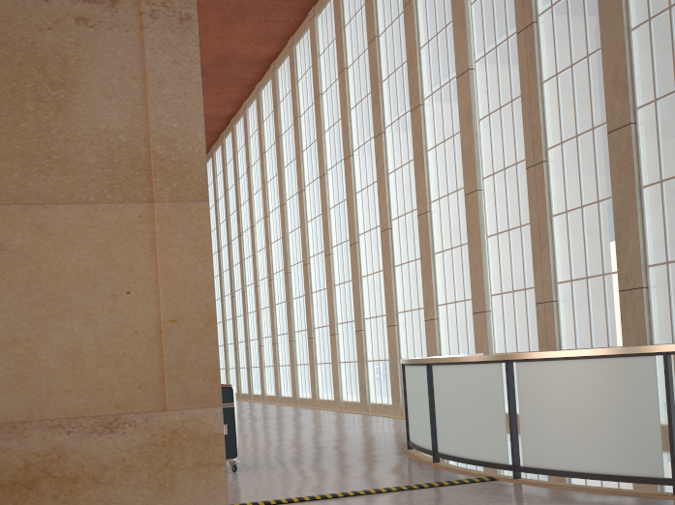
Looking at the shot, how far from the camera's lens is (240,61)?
44792 mm

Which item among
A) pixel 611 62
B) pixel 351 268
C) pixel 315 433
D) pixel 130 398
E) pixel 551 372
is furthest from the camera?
pixel 351 268

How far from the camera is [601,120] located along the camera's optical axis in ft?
66.3

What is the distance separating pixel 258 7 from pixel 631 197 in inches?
934

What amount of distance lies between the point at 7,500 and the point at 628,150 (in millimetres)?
15412

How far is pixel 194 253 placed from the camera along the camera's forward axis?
8.54 m

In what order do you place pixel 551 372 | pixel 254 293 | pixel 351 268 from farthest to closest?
pixel 254 293 > pixel 351 268 > pixel 551 372

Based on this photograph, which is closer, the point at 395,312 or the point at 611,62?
the point at 611,62

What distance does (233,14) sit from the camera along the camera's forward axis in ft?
128

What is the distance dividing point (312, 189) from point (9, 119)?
3209 centimetres

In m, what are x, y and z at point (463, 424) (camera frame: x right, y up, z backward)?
(1.93, -2.63, -13.06)

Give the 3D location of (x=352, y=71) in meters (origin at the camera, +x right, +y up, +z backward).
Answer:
(0.54, 7.12, -35.03)

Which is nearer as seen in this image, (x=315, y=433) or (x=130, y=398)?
(x=130, y=398)

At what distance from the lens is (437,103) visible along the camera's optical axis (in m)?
28.0

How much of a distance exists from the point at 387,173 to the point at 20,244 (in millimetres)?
24304

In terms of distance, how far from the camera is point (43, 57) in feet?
27.4

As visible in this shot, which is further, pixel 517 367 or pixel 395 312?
pixel 395 312

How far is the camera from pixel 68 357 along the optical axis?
26.3ft

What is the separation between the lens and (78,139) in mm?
8358

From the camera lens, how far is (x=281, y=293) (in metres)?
45.6

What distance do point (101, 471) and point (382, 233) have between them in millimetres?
24552

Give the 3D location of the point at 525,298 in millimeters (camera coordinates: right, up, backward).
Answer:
(4967, -1242, -23112)

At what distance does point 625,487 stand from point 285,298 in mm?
27417
